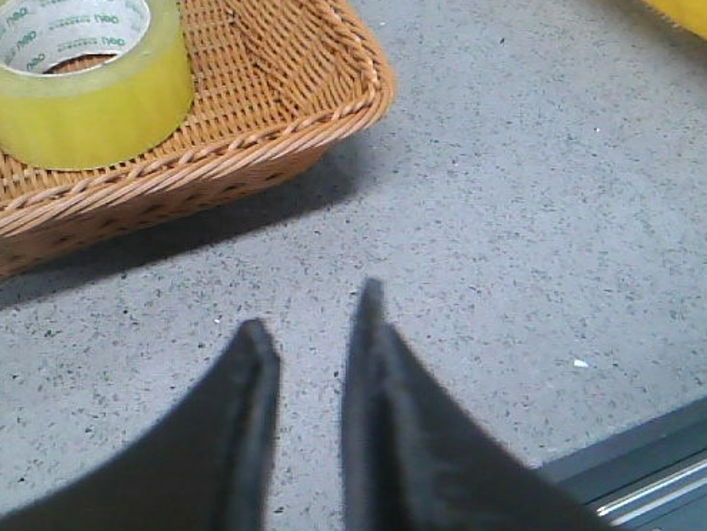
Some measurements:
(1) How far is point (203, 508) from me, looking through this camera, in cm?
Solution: 6.6
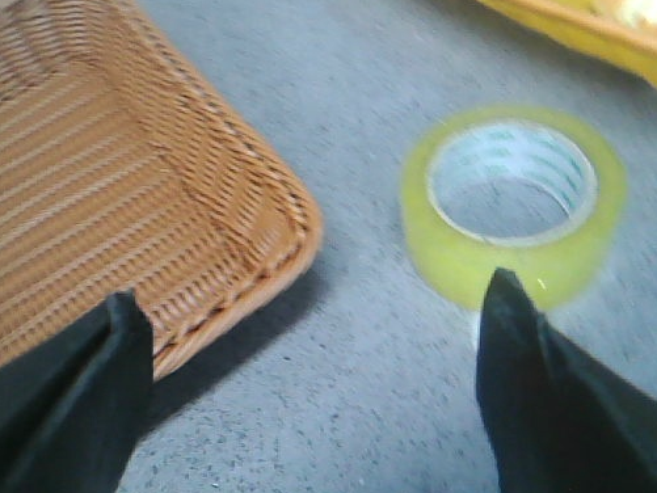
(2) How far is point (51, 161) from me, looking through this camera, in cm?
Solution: 43.2
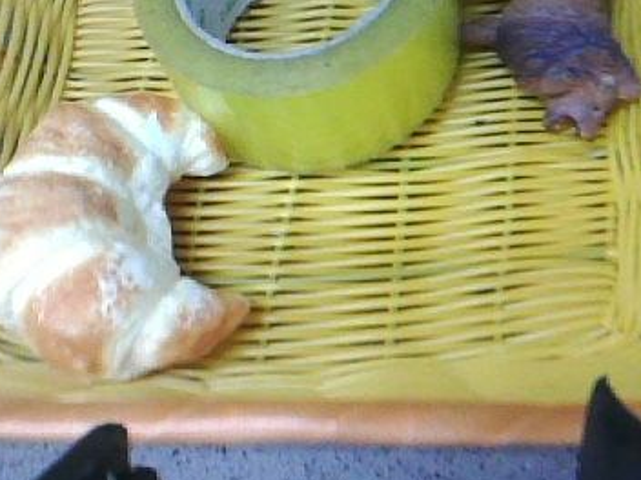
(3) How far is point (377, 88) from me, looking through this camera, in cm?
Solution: 28.9
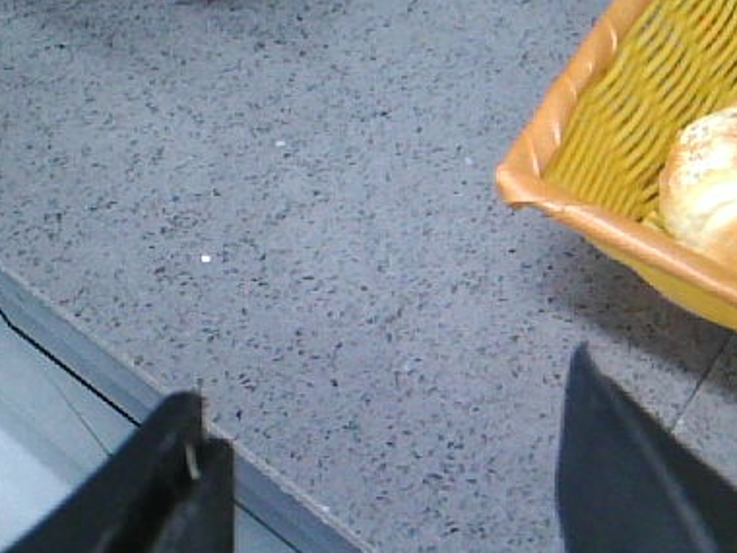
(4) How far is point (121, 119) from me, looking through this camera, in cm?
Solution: 41.7
